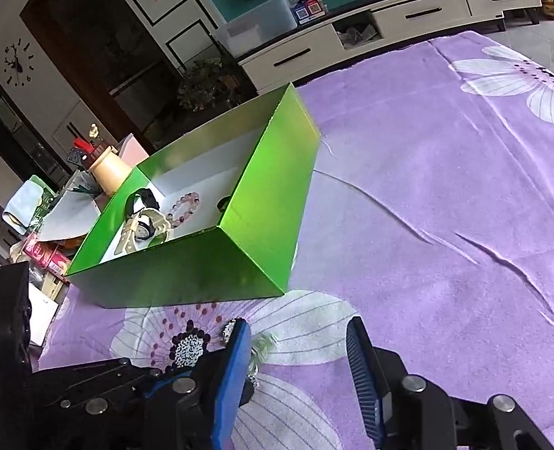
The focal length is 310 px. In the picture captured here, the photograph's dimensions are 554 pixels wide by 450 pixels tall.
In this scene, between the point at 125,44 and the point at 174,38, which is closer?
the point at 174,38

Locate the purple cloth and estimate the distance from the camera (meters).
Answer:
(480,223), 0.161 meters

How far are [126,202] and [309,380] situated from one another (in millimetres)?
345

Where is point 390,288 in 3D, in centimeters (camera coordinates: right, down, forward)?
(6.6, 3.7, 16.8)

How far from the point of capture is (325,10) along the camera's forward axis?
152.3 centimetres

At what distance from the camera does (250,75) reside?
173.3cm

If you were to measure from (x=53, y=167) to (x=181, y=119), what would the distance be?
1.82 m

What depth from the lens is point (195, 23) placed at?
1.74 m

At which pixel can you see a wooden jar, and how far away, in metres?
(105, 168), 0.475 metres

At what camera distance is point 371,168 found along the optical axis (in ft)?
0.83

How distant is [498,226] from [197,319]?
9.18 inches

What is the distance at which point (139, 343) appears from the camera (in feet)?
0.85

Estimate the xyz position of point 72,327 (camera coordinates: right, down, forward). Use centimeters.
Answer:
(-31.2, 14.6, 37.0)

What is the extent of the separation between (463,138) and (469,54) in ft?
0.71

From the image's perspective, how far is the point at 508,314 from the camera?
11.7 cm

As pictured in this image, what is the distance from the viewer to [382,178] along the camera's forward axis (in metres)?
0.24

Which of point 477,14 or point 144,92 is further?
point 144,92

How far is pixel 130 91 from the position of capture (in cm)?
286.5
